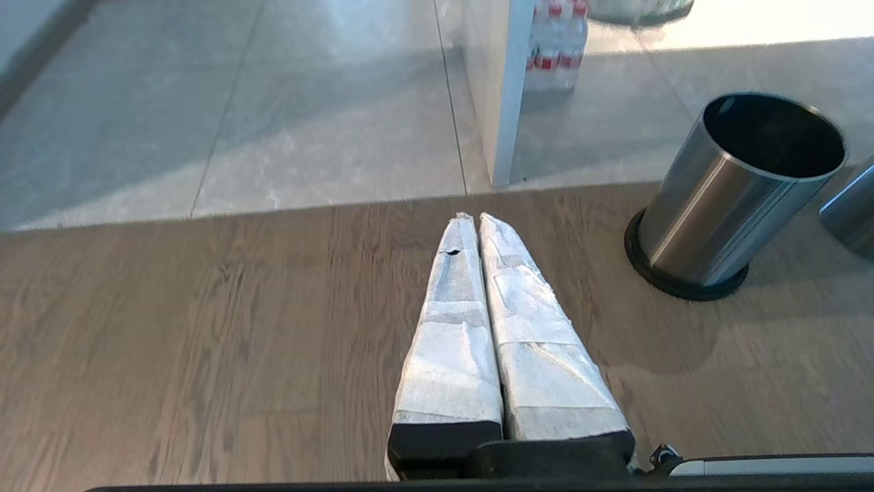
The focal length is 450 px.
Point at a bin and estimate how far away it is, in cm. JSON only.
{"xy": [760, 156], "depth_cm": 75.2}
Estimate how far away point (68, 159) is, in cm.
109.5
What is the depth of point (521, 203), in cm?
97.3
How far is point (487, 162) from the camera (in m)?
1.019
